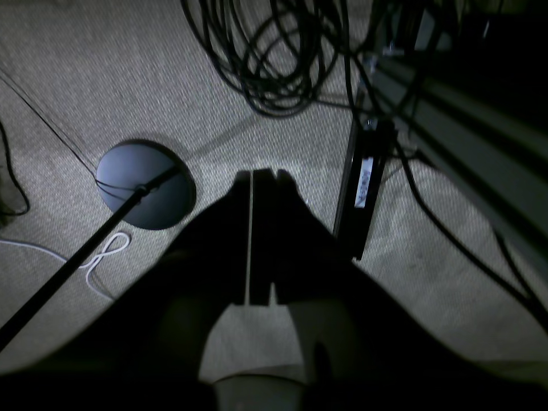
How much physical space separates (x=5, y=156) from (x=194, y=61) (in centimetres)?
63.1

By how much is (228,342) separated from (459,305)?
2.404 ft

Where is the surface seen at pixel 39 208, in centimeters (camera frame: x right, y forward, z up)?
(-71.2, 91.4, -0.9)

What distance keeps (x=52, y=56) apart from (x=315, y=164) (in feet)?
2.17

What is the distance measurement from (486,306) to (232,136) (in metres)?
0.88

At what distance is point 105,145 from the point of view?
79.0 cm

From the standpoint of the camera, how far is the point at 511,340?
97.6 centimetres

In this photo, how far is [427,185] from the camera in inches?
30.33

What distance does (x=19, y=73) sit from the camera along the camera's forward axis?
0.72m

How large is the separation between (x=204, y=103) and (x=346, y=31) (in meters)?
0.34

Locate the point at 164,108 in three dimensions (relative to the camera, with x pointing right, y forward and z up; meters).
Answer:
(-0.259, 0.728, 0.230)

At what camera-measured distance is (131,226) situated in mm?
902

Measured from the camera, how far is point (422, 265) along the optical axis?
0.88 m

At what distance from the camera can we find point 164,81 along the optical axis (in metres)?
0.70

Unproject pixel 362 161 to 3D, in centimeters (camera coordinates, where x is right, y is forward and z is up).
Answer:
(20.7, 73.6, 10.4)

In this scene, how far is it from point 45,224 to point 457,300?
1278 mm

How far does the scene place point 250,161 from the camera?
781 millimetres

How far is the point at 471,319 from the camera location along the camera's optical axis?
95.7 centimetres

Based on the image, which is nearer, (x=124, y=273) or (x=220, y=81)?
(x=220, y=81)
